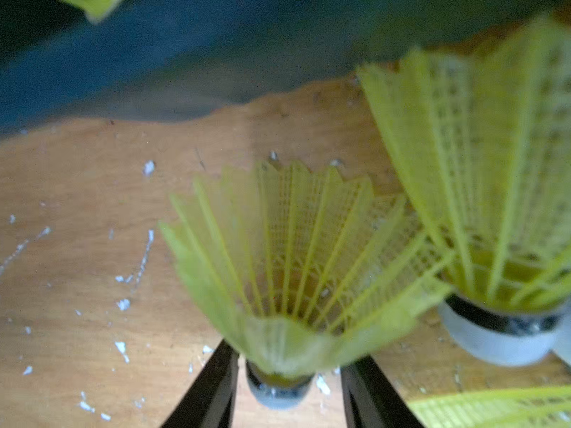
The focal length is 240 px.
nearest pick (the spot at (15, 179), the spot at (139, 145)): the spot at (139, 145)
lens-to-spot at (318, 142) distance: 83 mm
distance camera to the spot at (134, 144): 101 mm
true distance the spot at (422, 347) to the spot at (318, 142): 78 mm
the spot at (100, 148) distance from lens: 106 mm
the spot at (100, 148) distance from the spot at (15, 179): 61 mm
